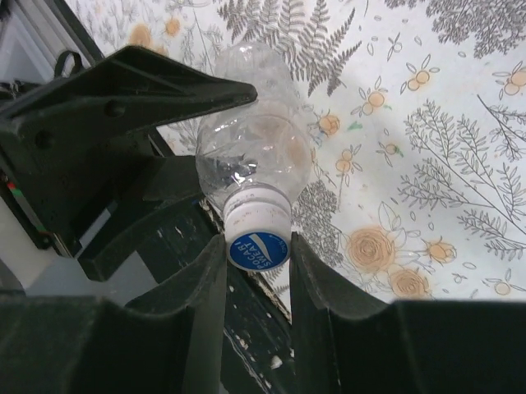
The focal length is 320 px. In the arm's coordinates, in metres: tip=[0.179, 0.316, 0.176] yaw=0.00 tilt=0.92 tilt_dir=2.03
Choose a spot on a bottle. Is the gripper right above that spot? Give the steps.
Bottle: pixel (252, 155)
Where the gripper would land: (351, 210)
Offset right in the picture ≈ -0.011 m
Offset up in the picture ≈ 0.041 m
Picture right, in the arm's axes = (cos(yaw), sin(yaw)) = (cos(0.00), sin(0.00)) = (1.000, 0.000)
Picture up, in the arm's axes = (-sin(yaw), cos(yaw)) = (0.000, 1.000)
Move = offset right × picture right + offset up × picture up = -0.011 × (1.000, 0.000) + 0.041 × (0.000, 1.000) = (-0.011, 0.041) m
Target = tip + move = (0.179, 0.316) + (-0.011, 0.041) = (0.168, 0.357) m
Length of the move = √((-0.011)² + 0.041²) = 0.042 m
Lined up (within 0.02 m)? 0.042 ≥ 0.02, so no
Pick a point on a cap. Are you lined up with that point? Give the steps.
Cap: pixel (256, 213)
Where the gripper would land: (351, 210)
Offset right in the picture ≈ 0.007 m (as if seen from straight overhead; perspective puts the point's pixel left of the landing spot)
Offset up in the picture ≈ 0.016 m
Picture right, in the arm's axes = (cos(yaw), sin(yaw)) = (cos(0.00), sin(0.00)) = (1.000, 0.000)
Picture up, in the arm's axes = (-sin(yaw), cos(yaw)) = (0.000, 1.000)
Move = offset right × picture right + offset up × picture up = 0.007 × (1.000, 0.000) + 0.016 × (0.000, 1.000) = (0.007, 0.016) m
Target = tip + move = (0.179, 0.316) + (0.007, 0.016) = (0.186, 0.332) m
Length of the move = √(0.007² + 0.016²) = 0.017 m
Lined up (within 0.02 m)? 0.017 < 0.02, so yes
